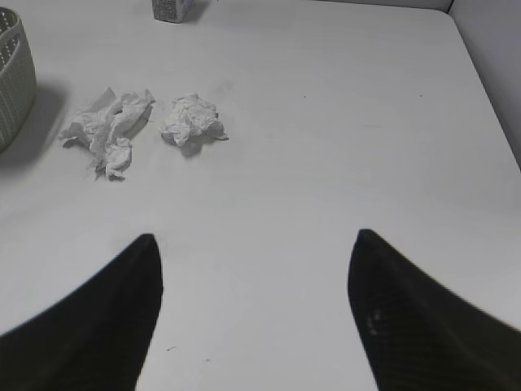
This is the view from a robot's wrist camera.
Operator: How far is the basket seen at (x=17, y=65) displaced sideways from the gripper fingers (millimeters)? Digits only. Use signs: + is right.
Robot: -233
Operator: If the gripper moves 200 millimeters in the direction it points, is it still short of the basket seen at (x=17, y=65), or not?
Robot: Yes.
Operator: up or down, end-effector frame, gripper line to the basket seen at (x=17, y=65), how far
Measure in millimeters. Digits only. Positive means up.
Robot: +12
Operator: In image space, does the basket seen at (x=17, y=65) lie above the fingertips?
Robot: Yes.
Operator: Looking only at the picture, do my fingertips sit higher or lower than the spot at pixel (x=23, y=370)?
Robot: Higher.
